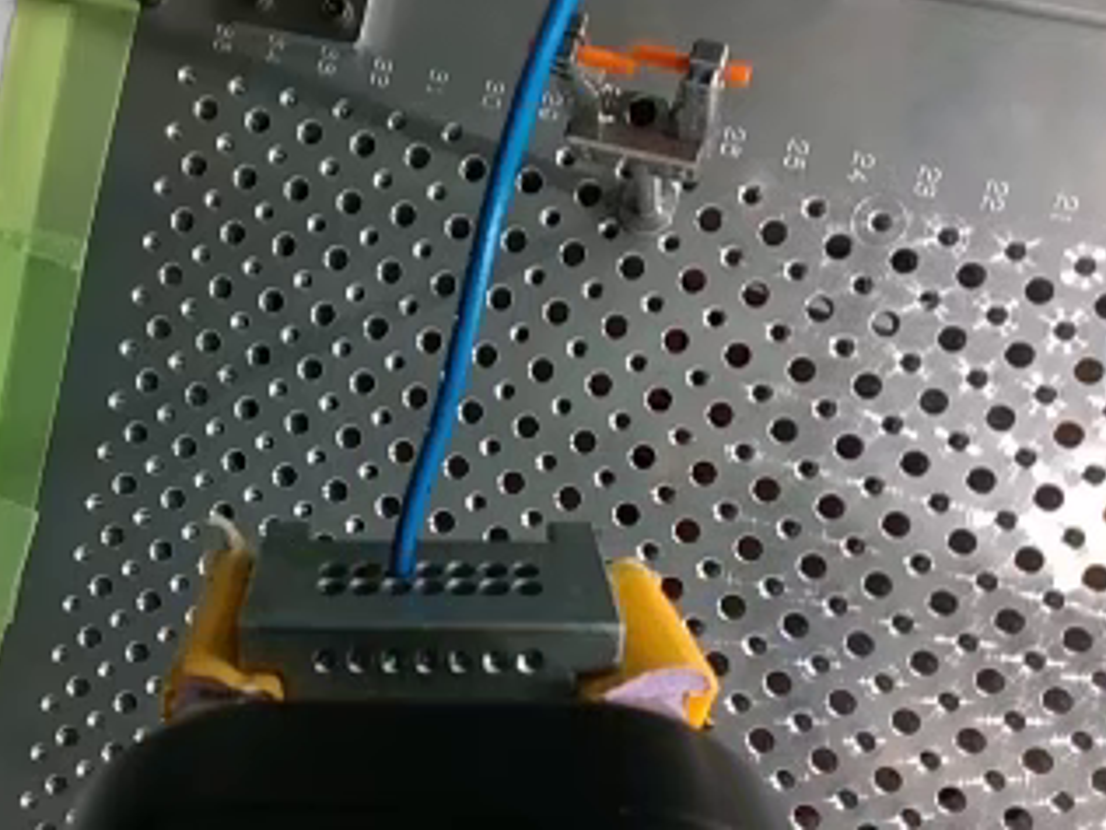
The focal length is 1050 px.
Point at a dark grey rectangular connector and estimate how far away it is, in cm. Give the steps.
Location: (484, 628)
Endpoints: (243, 611), (614, 611)
Size in pixels = 614 - 243 = 371 px
True size ≈ 4.0 cm
Depth = focal length · true size / size in pixels = 1050 · 4.0 / 371 = 11.3 cm
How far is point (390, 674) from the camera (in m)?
0.115
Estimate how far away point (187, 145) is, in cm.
38.1
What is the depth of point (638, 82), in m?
0.346
